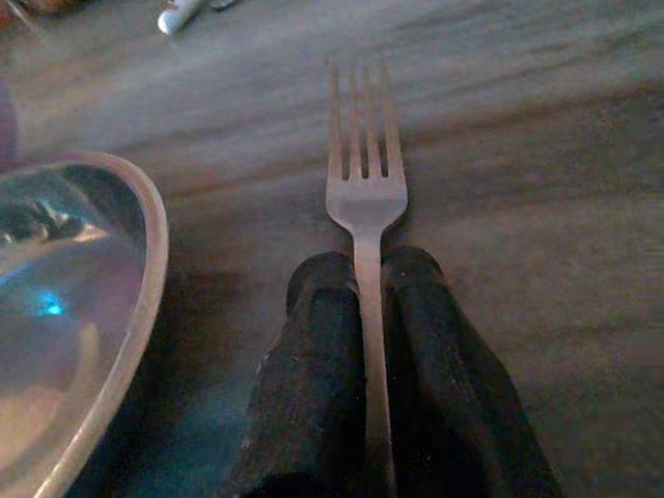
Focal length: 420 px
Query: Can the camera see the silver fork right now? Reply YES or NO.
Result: YES
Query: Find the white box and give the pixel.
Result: Not in frame
